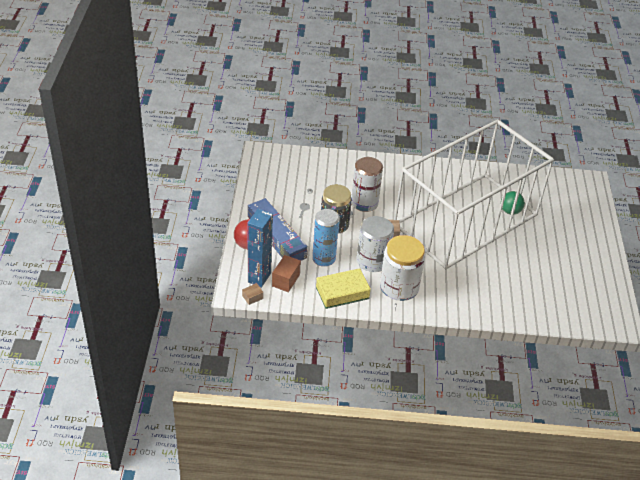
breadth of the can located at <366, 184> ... 0.06m
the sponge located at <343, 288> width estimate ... 0.07m
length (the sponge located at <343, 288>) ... 0.11m
